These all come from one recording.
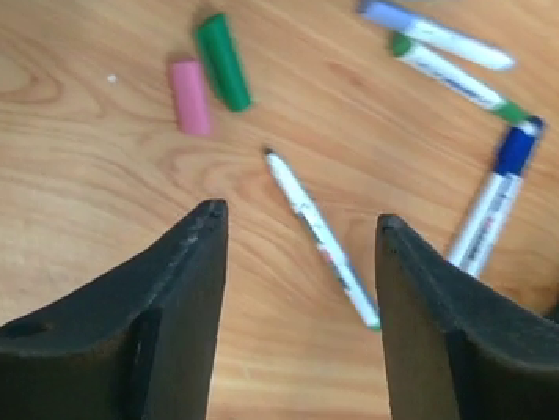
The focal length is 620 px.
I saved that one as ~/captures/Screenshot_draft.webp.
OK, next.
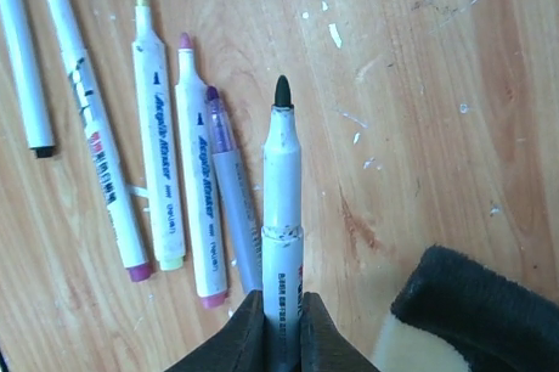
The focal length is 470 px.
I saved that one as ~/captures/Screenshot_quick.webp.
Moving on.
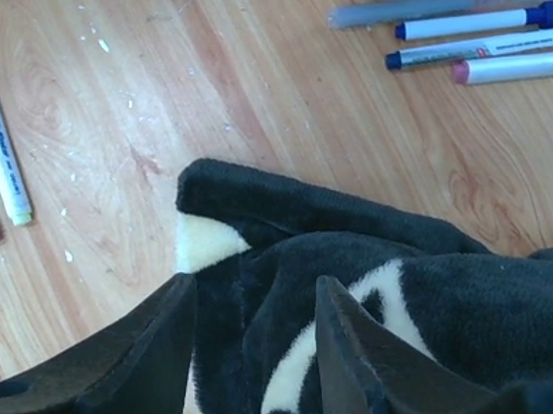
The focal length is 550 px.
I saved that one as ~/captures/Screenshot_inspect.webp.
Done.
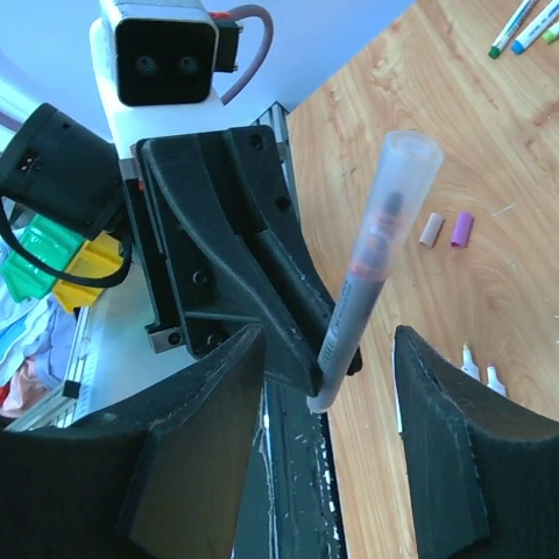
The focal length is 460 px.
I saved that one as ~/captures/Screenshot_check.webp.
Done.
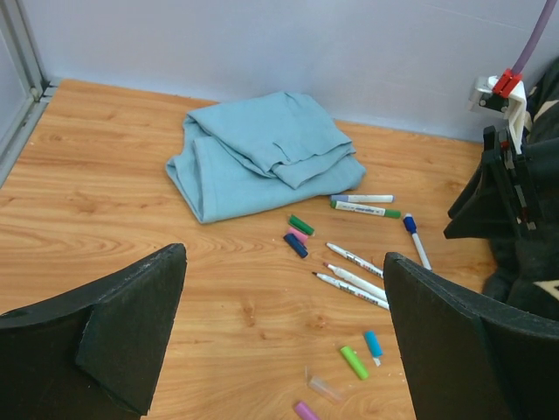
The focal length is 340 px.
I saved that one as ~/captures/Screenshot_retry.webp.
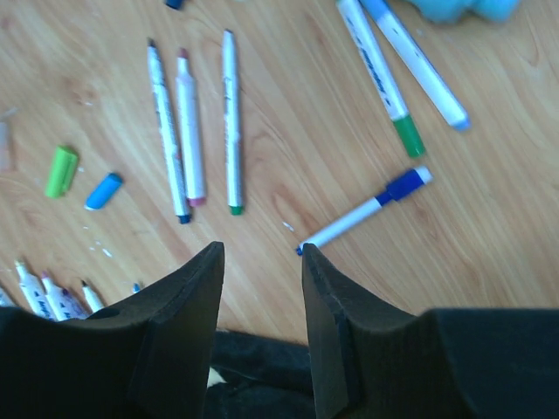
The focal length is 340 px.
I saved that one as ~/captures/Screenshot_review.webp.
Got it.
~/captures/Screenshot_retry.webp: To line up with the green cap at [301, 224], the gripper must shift right.
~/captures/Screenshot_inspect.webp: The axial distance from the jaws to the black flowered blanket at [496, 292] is 35mm.
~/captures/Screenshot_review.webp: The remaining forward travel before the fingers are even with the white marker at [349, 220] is 73mm.
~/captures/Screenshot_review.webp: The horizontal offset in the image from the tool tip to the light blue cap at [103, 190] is 127mm to the left.
